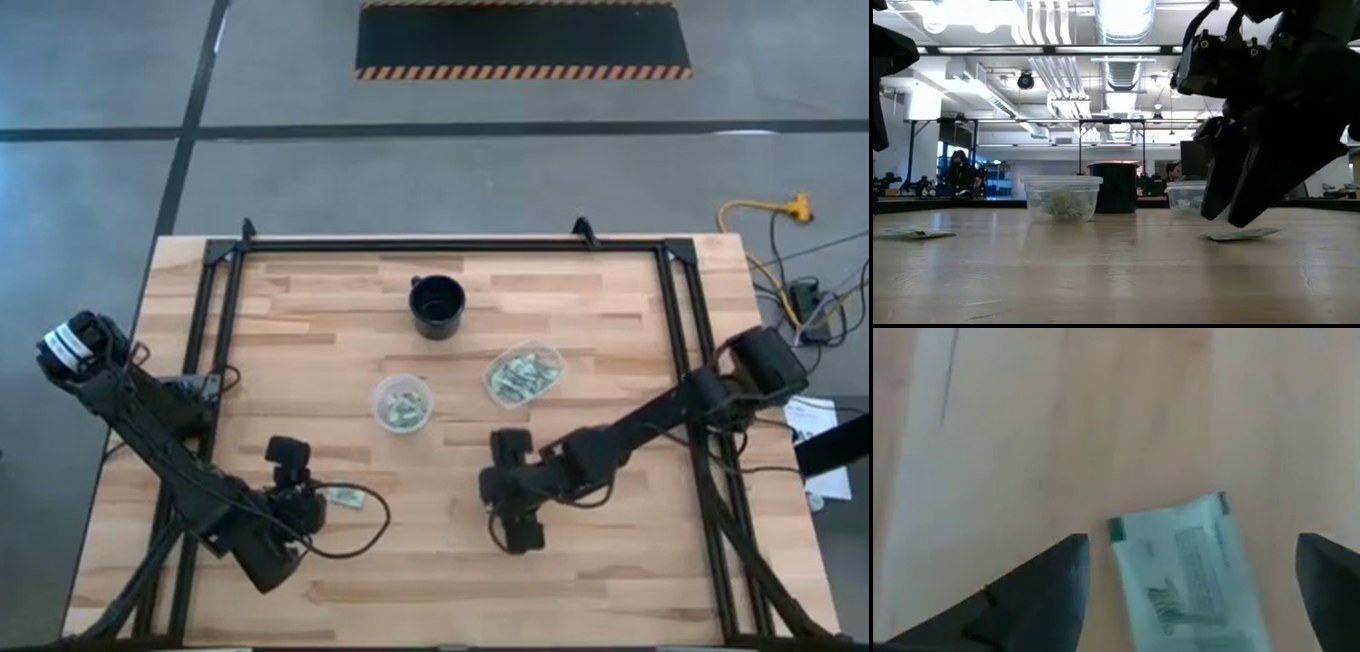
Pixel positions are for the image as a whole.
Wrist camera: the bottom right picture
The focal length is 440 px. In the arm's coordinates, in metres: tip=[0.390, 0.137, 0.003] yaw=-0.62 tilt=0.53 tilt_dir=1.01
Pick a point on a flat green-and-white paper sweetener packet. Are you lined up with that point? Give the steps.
Flat green-and-white paper sweetener packet: at (1192, 606)
Going straight down, the gripper lands at: (1202, 557)
Gap right in the picture ≈ -0.002 m
Gap up in the picture ≈ -0.013 m
Picture right, in the arm's axes = (cos(yaw), sin(yaw)) = (cos(-0.62), sin(-0.62)) = (0.814, -0.581)
Picture up, in the arm's axes = (-sin(yaw), cos(yaw)) = (0.581, 0.814)
Move = gap right × picture right + gap up × picture up = -0.002 × (0.814, -0.581) + (-0.013) × (0.581, 0.814) = (-0.009, -0.009) m
New position = tip + move = (0.390, 0.137) + (-0.009, -0.009) = (0.381, 0.128) m
Length of the move = √((-0.009)² + (-0.009)²) = 0.013 m
Lined up (within 0.02 m)? 0.013 < 0.02, so yes
